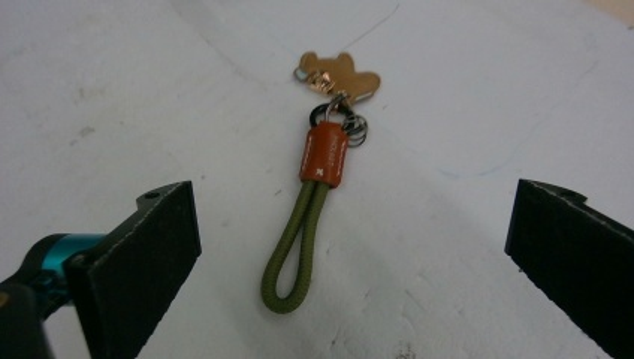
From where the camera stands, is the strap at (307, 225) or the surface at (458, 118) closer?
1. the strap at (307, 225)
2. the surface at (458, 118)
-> 1. the strap at (307, 225)
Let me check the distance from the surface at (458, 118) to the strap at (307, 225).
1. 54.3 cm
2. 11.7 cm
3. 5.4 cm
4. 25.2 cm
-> 2. 11.7 cm
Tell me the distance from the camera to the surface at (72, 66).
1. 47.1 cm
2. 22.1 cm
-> 2. 22.1 cm
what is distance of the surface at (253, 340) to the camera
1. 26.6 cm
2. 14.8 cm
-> 2. 14.8 cm
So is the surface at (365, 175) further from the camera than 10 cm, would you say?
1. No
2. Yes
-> 2. Yes
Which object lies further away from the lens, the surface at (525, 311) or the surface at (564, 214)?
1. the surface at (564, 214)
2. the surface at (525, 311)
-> 2. the surface at (525, 311)
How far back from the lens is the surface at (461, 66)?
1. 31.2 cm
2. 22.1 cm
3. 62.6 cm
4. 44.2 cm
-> 2. 22.1 cm
